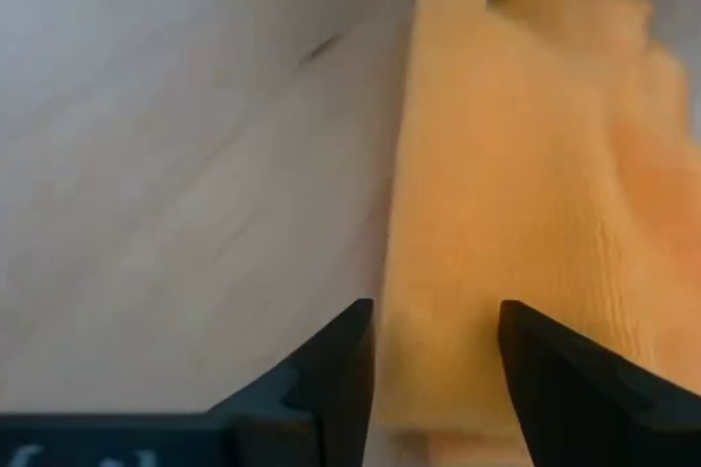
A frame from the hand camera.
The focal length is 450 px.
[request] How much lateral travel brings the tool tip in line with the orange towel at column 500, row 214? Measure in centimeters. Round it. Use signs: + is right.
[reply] 2
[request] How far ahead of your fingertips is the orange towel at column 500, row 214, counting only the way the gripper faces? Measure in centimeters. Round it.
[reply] 3
